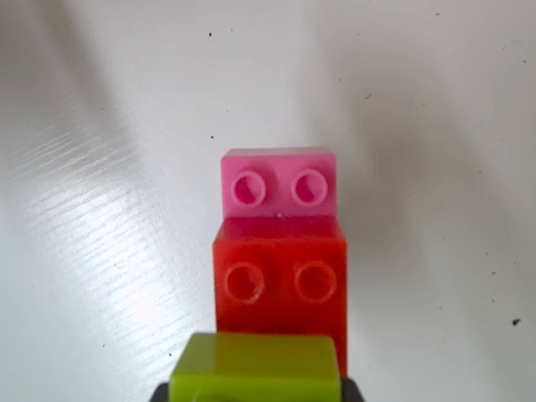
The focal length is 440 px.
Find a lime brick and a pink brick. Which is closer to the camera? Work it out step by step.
Lime brick: at (253, 386), depth: about 7.8 cm
Pink brick: at (274, 183), depth: about 10.9 cm
Comparison: 7.8 < 10.9
Closer to the camera: lime brick
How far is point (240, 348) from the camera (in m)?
0.09
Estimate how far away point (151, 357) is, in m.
0.23
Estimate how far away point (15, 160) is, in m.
0.22
